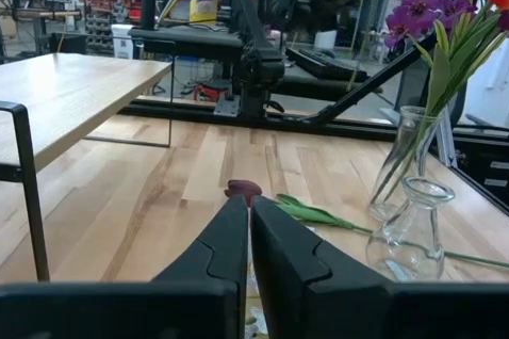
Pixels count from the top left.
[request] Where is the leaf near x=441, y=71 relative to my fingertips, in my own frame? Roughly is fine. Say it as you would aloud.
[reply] eight inches to the right, one inch up and nine inches forward
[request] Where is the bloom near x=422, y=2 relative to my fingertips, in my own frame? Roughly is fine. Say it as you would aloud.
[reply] eight inches to the right, three inches up and eleven inches forward
